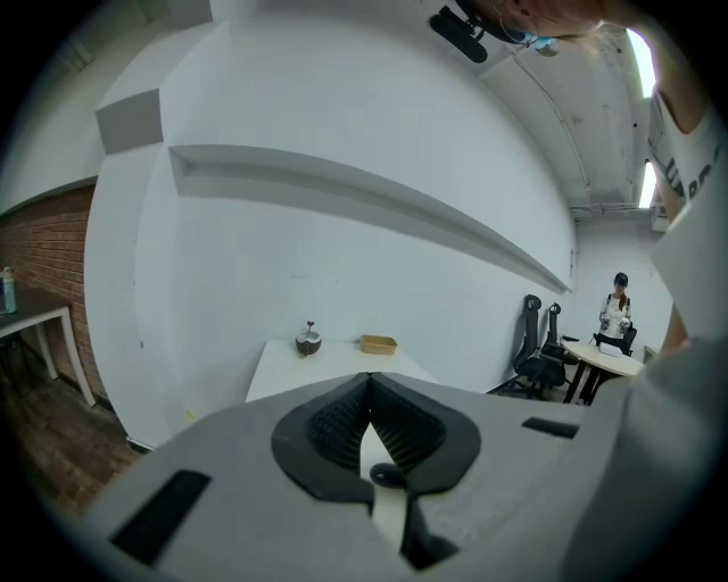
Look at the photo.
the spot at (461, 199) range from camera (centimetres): 78.7
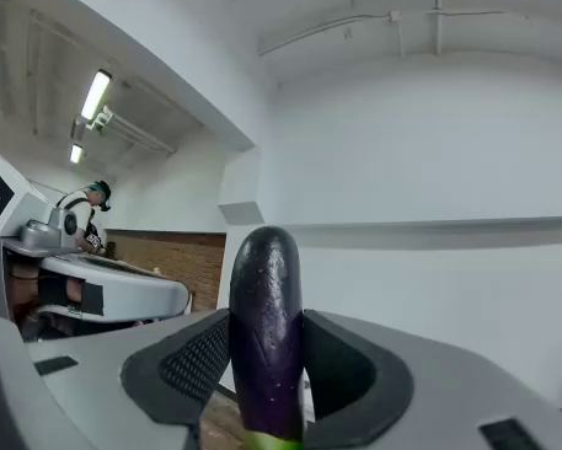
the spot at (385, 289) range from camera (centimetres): 113.9
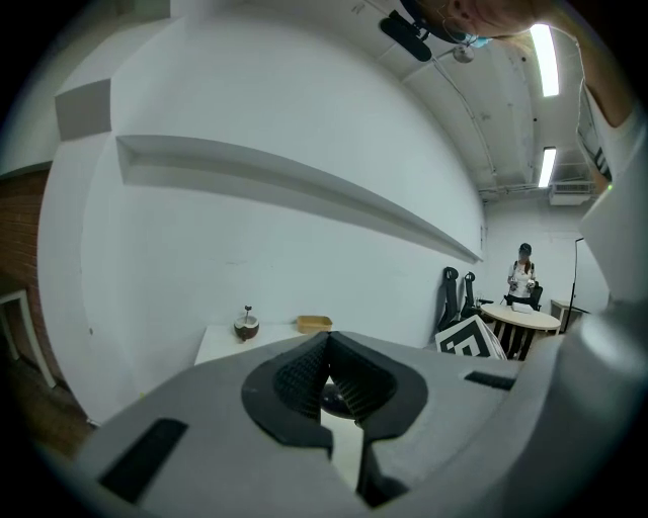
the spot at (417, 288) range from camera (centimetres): 134.9
